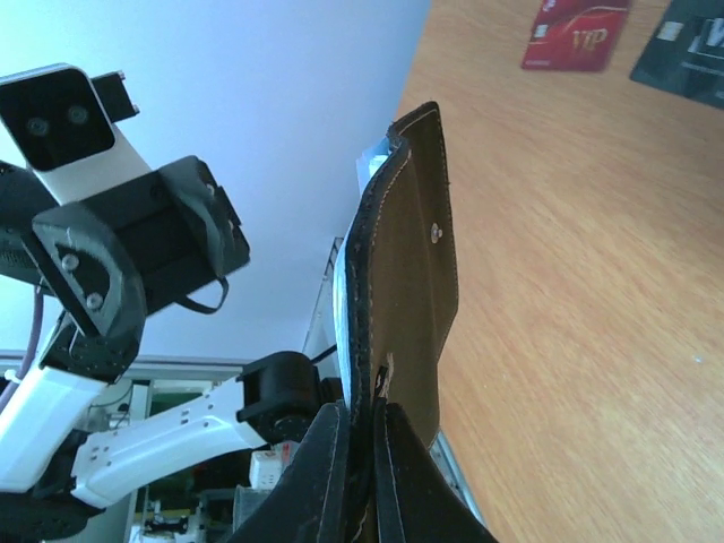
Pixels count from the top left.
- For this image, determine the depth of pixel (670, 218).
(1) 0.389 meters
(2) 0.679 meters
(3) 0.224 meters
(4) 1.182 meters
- (3) 0.224 meters
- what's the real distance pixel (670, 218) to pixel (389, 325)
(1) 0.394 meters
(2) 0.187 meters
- (2) 0.187 meters
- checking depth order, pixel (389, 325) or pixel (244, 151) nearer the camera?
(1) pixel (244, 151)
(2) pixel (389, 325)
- (2) pixel (389, 325)
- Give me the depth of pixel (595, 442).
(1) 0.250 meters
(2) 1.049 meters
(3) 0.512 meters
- (1) 0.250 meters
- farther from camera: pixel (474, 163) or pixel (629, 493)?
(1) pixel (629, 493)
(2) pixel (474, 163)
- (2) pixel (474, 163)
